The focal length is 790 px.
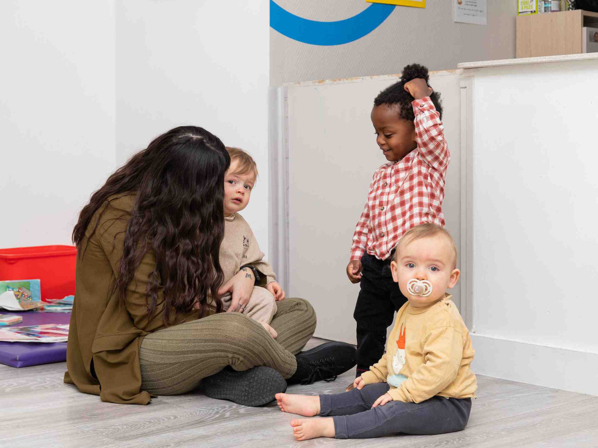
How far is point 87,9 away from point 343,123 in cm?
191

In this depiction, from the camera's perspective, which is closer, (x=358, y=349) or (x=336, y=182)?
(x=358, y=349)

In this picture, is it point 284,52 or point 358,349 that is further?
point 284,52

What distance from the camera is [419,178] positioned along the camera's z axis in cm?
223

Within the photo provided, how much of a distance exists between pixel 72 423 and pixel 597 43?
3.44 meters

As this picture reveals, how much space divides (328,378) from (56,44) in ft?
8.45

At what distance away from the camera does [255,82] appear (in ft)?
10.6

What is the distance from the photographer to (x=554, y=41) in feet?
13.6

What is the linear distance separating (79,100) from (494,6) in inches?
88.3

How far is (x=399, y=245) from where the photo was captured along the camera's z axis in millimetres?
1908

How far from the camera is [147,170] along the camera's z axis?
7.06ft

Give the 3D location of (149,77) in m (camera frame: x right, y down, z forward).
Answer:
(-0.74, -0.73, 3.89)

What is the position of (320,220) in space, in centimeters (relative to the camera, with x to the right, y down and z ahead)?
(8, -1, 304)

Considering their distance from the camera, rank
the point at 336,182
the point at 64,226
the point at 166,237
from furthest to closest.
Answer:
the point at 64,226 → the point at 336,182 → the point at 166,237

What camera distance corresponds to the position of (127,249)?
2.06 metres

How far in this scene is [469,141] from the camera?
8.20ft

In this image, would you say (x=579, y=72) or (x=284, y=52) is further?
(x=284, y=52)

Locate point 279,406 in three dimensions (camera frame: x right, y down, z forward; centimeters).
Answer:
(-5, 46, 198)

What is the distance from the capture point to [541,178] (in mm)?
2332

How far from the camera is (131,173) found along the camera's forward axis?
2180 millimetres

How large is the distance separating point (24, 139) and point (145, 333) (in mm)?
2240

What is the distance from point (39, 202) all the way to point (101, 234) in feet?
7.05

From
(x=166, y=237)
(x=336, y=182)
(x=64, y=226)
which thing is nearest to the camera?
(x=166, y=237)
